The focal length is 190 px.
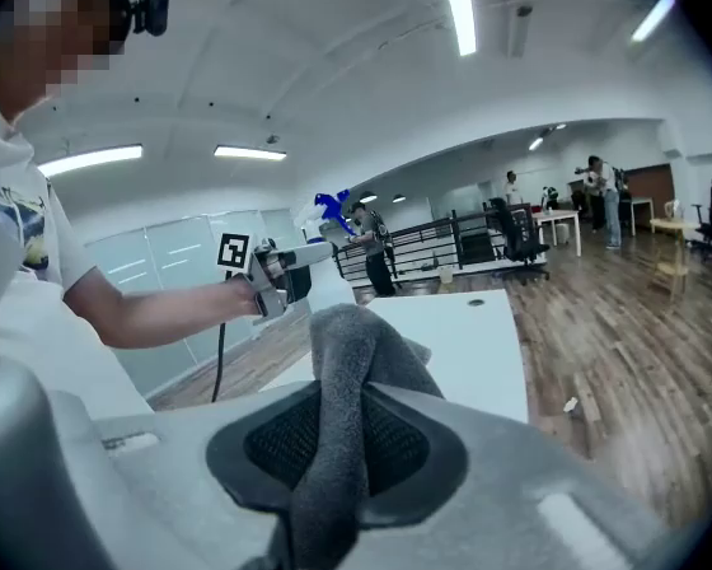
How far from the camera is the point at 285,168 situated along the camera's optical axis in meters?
3.977

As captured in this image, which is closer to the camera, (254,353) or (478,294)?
(478,294)

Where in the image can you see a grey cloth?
(346, 392)

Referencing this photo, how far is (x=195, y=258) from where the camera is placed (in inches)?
94.80

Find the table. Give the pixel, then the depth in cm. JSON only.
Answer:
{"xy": [467, 328], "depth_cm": 52.3}

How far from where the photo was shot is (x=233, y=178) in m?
2.986

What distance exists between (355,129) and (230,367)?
4346 millimetres

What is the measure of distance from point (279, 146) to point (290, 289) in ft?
13.816

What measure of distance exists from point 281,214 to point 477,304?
13.894 feet

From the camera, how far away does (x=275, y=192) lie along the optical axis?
382.1 cm

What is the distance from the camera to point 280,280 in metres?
0.303

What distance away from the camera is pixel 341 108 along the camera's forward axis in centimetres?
273.3

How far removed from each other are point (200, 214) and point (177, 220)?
15.83 inches

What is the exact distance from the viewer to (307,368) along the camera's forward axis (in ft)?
1.792

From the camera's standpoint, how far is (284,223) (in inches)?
156.73

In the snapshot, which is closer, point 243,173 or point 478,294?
point 478,294

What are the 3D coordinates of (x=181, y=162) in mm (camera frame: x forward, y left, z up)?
(2138, 2860, 2059)

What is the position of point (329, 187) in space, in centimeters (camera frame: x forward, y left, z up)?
(372.8, 52.3, 202.8)

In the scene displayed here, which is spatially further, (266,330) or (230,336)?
(266,330)
